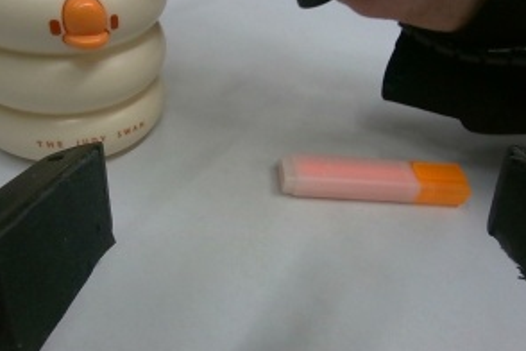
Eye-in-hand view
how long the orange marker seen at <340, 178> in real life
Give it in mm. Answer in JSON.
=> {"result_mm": 114}
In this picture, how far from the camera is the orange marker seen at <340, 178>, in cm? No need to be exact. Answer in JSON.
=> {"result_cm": 22}
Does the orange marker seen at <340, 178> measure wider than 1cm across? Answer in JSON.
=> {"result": true}
